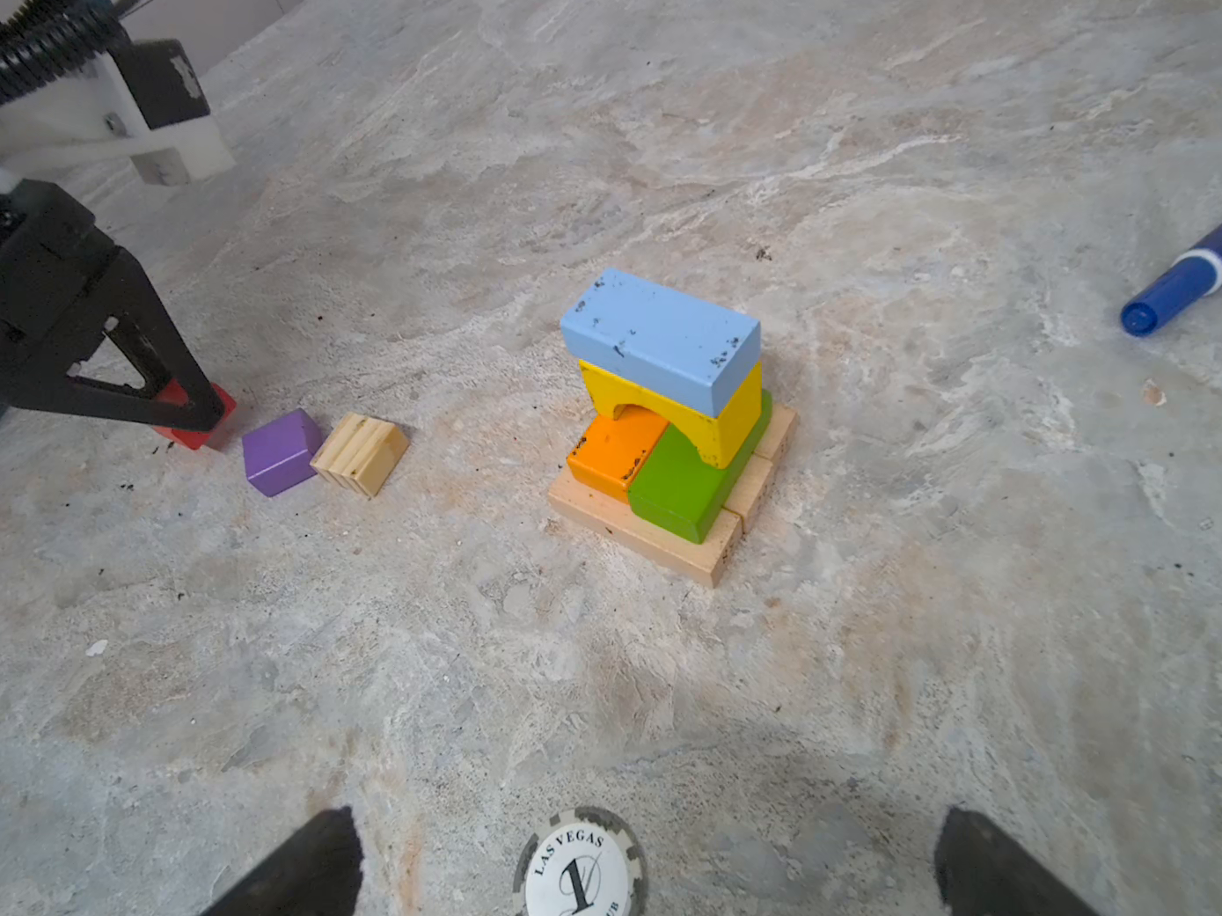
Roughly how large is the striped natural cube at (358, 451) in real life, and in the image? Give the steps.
Real size: about 3.3 cm
Opposite edges: (331, 433), (390, 472)
Size in pixels = sqrt((390 - 331)^2 + (472 - 433)^2) = 71 px
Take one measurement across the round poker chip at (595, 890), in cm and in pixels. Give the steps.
Real size: about 4.1 cm
Opposite edges: (514, 879), (645, 898)
Size in pixels = sqrt((645 - 514)^2 + (898 - 879)^2) = 132 px
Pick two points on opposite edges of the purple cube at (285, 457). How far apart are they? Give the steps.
Real size: about 3.1 cm
Opposite edges: (267, 423), (298, 482)
Size in pixels = sqrt((298 - 267)^2 + (482 - 423)^2) = 67 px
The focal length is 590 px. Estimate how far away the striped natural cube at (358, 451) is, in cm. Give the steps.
Depth = focal length * real size / size in pixels = 590 * 3.3 / 71 = 27.4 cm
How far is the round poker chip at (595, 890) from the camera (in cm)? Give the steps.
Depth = focal length * real size / size in pixels = 590 * 4.1 / 132 = 18.3 cm
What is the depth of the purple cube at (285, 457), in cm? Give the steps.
Depth = focal length * real size / size in pixels = 590 * 3.1 / 67 = 27.3 cm
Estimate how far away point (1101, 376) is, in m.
0.238
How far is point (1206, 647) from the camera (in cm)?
18.5
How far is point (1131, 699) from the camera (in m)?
0.182
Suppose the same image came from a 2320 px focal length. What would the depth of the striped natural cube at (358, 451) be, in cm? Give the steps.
Depth = focal length * real size / size in pixels = 2320 * 3.3 / 71 = 107.8 cm
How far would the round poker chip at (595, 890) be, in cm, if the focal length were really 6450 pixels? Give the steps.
Depth = focal length * real size / size in pixels = 6450 * 4.1 / 132 = 200.3 cm
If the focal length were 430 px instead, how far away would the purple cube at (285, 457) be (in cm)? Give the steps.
Depth = focal length * real size / size in pixels = 430 * 3.1 / 67 = 19.9 cm
